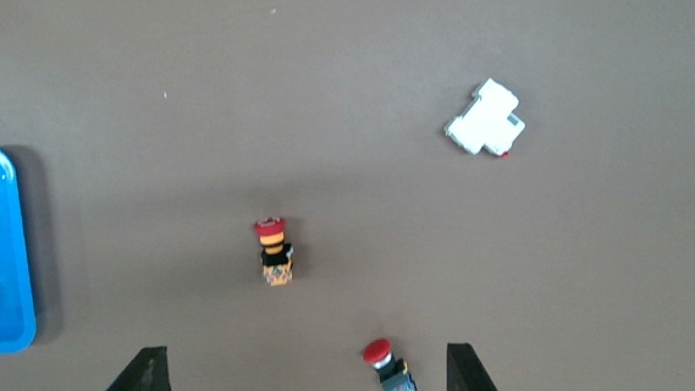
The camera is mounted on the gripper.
For a straight-on approach to the white block located at (486,119), shift the end effector 180 mm right and 87 mm up.
The white block located at (486,119) sits 530 mm from the camera.
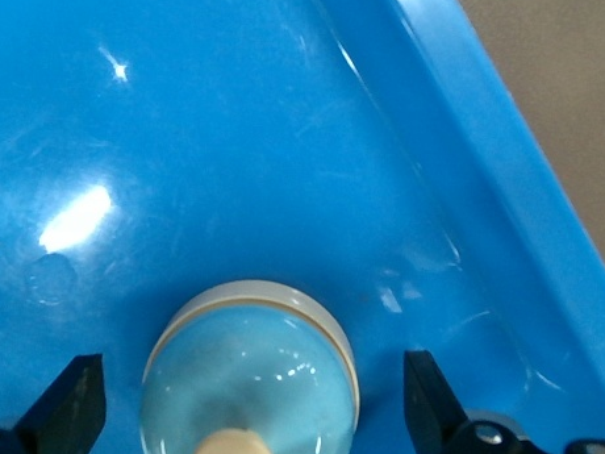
The light blue bell located at (253,387) sits 123 mm from the camera.
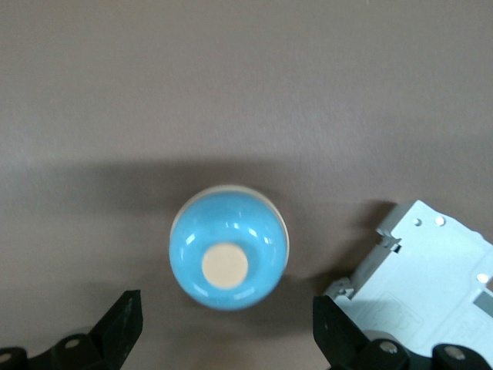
The blue bell located at (229,257) sits 129 mm from the camera.
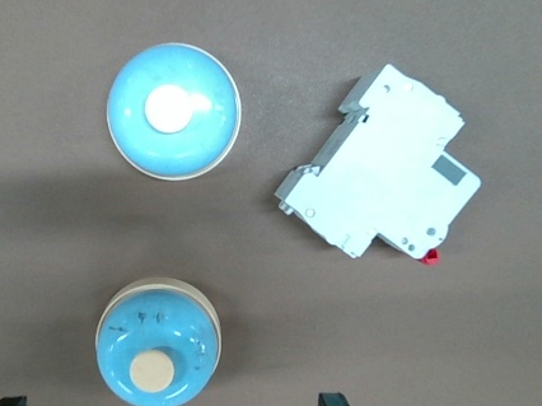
The white breaker located at (381,162) sits 210 mm from the camera.
